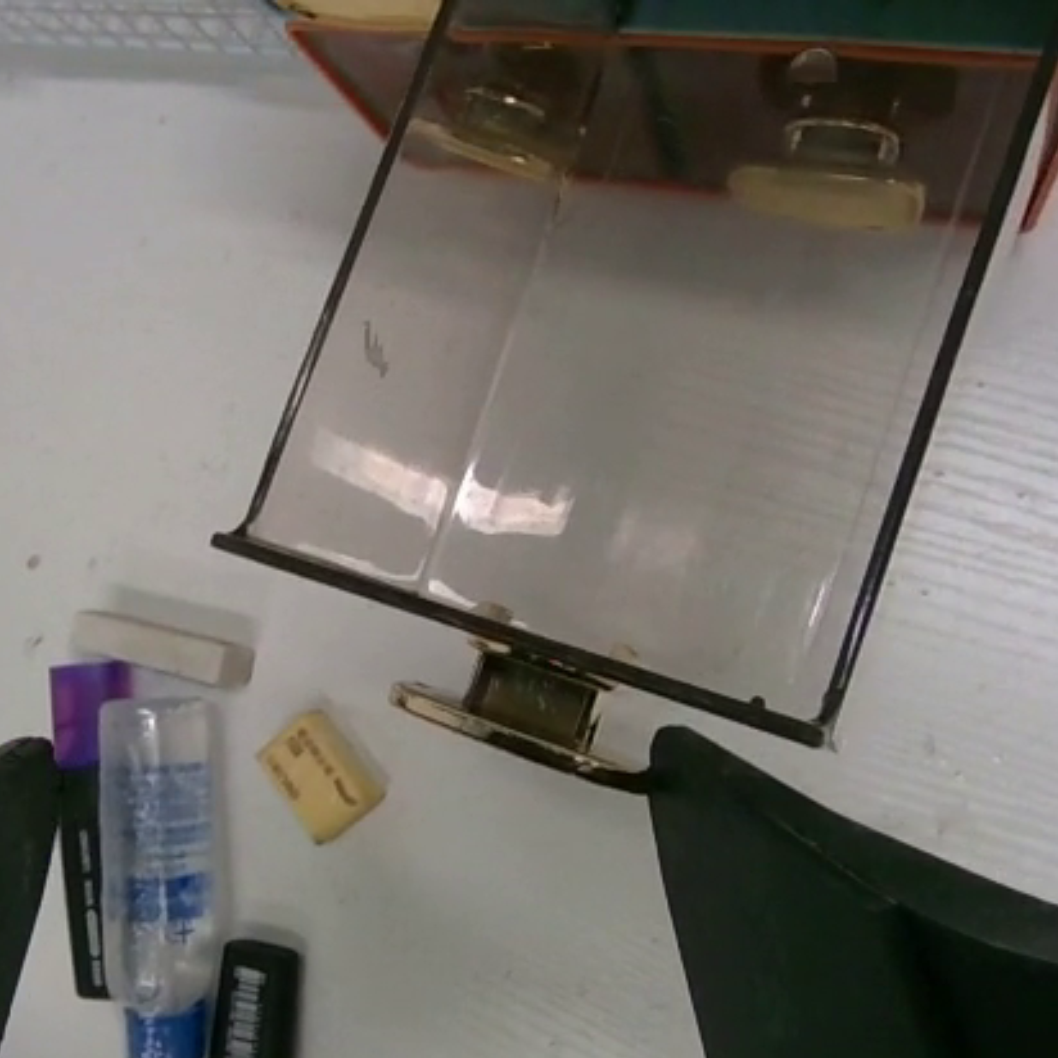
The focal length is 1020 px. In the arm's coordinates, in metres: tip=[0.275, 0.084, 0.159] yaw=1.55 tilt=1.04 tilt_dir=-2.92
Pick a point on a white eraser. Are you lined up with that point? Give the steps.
White eraser: pixel (109, 635)
Spot straight below the gripper: (560, 746)
Offset right in the picture ~ -0.133 m
Offset up in the picture ~ 0.035 m
Picture right, in the arm's axes = (cos(yaw), sin(yaw)) = (cos(1.55), sin(1.55)) = (0.021, 1.000)
Picture up, in the arm's axes = (-sin(yaw), cos(yaw)) = (-1.000, 0.021)
Move = offset right * picture right + offset up * picture up = -0.133 * (0.021, 1.000) + 0.035 * (-1.000, 0.021) = (-0.038, -0.132) m
Target = tip + move = (0.275, 0.084) + (-0.038, -0.132) = (0.237, -0.048) m
Distance to move = sqrt((-0.038)**2 + (-0.132)**2) = 0.137 m
Lined up (within 0.02 m)? 0.137 >= 0.02, so no
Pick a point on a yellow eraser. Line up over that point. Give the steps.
Yellow eraser: pixel (309, 758)
Spot straight below the gripper: (560, 746)
Offset right in the picture ~ -0.069 m
Offset up in the picture ~ -0.002 m
Picture right, in the arm's axes = (cos(yaw), sin(yaw)) = (cos(1.55), sin(1.55)) = (0.021, 1.000)
Picture up, in the arm's axes = (-sin(yaw), cos(yaw)) = (-1.000, 0.021)
Move = offset right * picture right + offset up * picture up = -0.069 * (0.021, 1.000) + (-0.002) * (-1.000, 0.021) = (0.001, -0.069) m
Target = tip + move = (0.275, 0.084) + (0.001, -0.069) = (0.276, 0.015) m
Distance to move = sqrt(0.001**2 + (-0.069)**2) = 0.069 m
Lined up already (within 0.02 m)? 0.069 >= 0.02, so no
